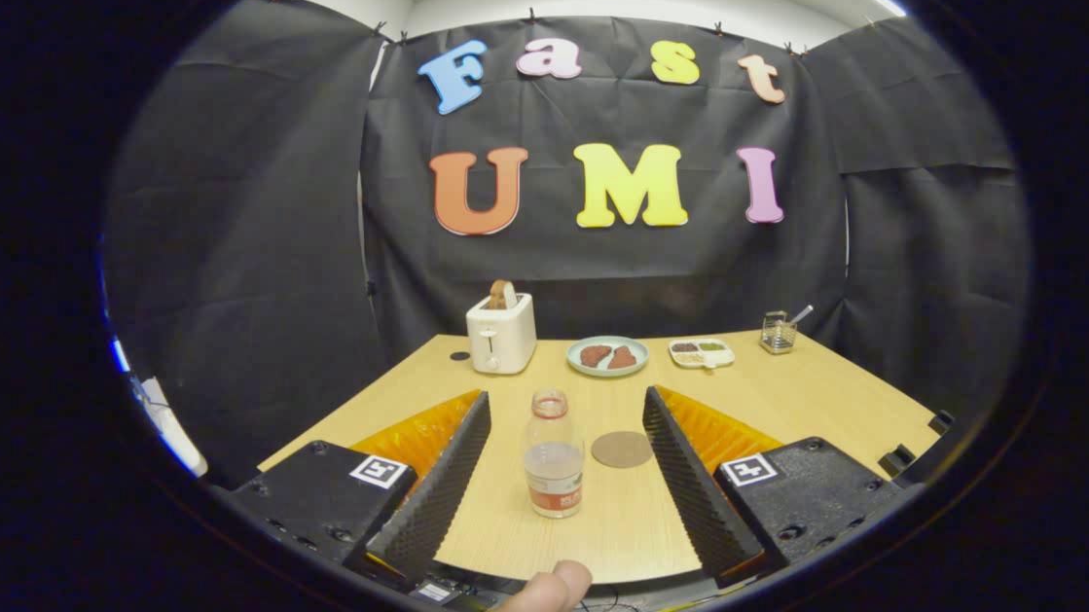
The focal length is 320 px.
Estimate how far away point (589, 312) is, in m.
0.954
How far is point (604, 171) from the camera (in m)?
0.935
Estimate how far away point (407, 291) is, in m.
0.967
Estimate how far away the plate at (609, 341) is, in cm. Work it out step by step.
True size: about 19.4 cm
Edge pixels: (566, 356), (647, 356)
Apparent size = 647 - 566 = 81 px
Depth = focal length * true size / apparent size = 320 * 19.4 / 81 = 76.6 cm
